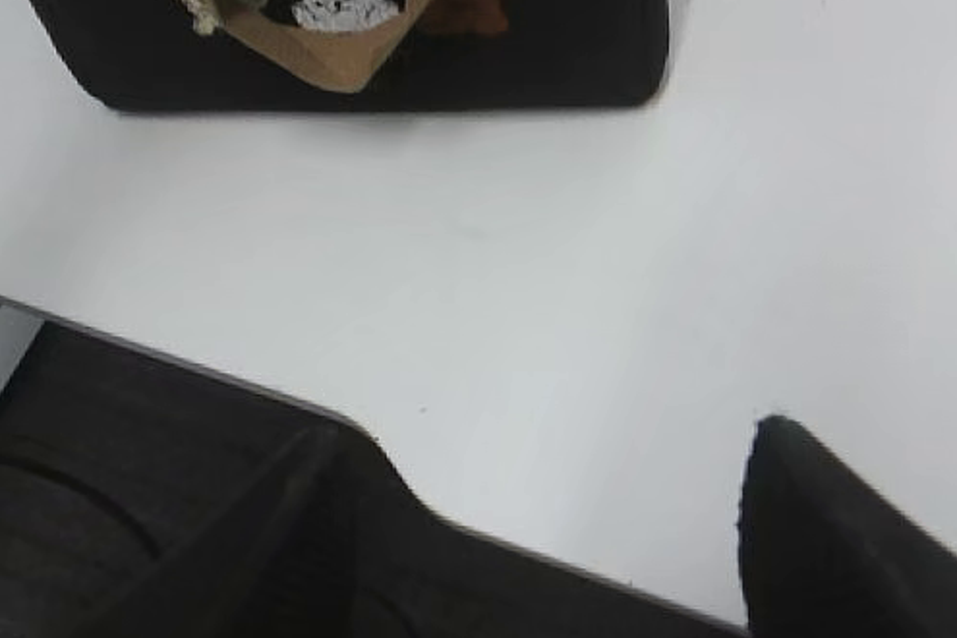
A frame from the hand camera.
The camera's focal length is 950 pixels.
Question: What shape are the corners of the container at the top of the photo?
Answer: Rounded

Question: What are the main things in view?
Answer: A dark container with assorted items, a white surface, two gripper fingers and a dark area below the surface

Question: In this camera frame, is the spot at (555,33) above or below where the gripper is pointing, i.e. should it move up or down?
Answer: up

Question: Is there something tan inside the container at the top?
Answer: Yes, a tan object with a pointed lower end is inside it.

